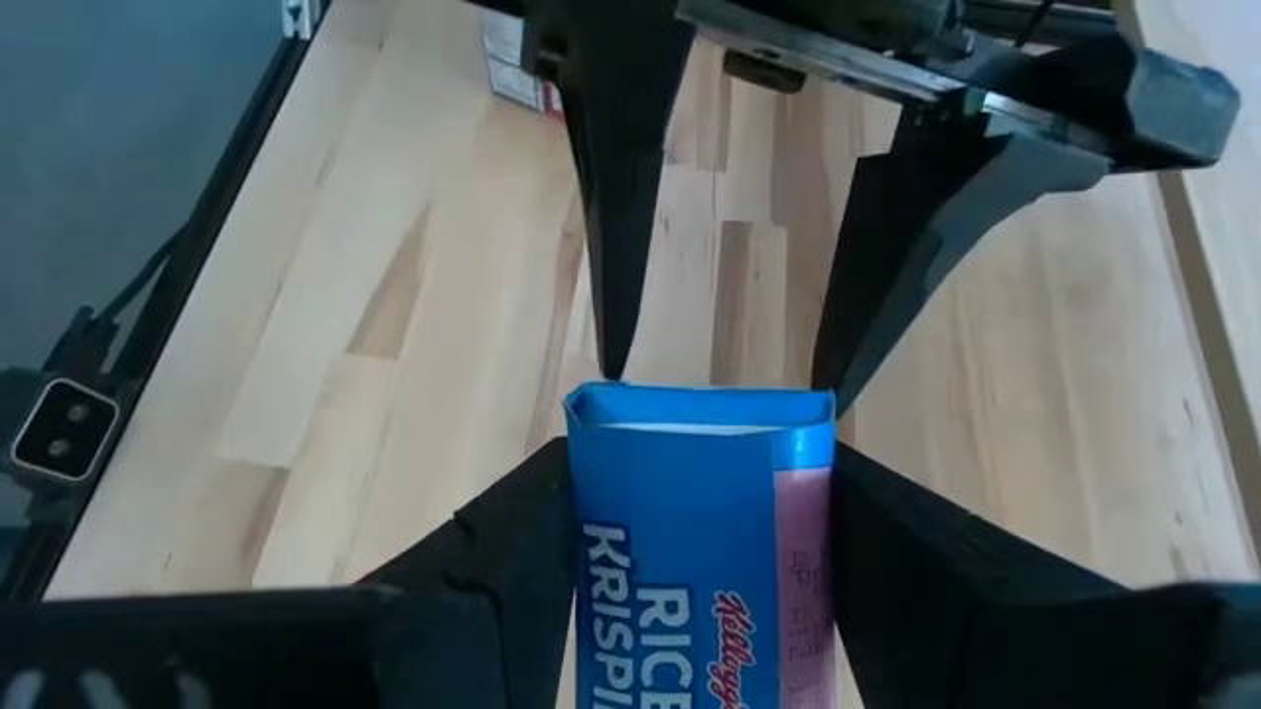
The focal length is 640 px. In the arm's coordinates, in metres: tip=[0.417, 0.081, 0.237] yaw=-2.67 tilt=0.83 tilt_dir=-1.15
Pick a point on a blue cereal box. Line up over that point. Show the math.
Blue cereal box: pixel (698, 461)
Where the gripper would land: (705, 463)
Gap right in the image: about -0.004 m
Gap up in the image: about -0.007 m
Image right, in the arm's axes = (cos(yaw), sin(yaw)) = (cos(-2.67), sin(-2.67)) = (-0.891, -0.454)
Image up, in the arm's axes = (-sin(yaw), cos(yaw)) = (0.454, -0.891)
Move = gap right * image right + gap up * image up = -0.004 * (-0.891, -0.454) + (-0.007) * (0.454, -0.891) = (0.000, 0.008) m
Goal = tip + move = (0.417, 0.081) + (0.000, 0.008) = (0.417, 0.089) m
Distance to move = sqrt(0.000^2 + 0.008^2) = 0.008 m
Lined up before the move (within 0.02 m)? 0.008 < 0.02, so yes
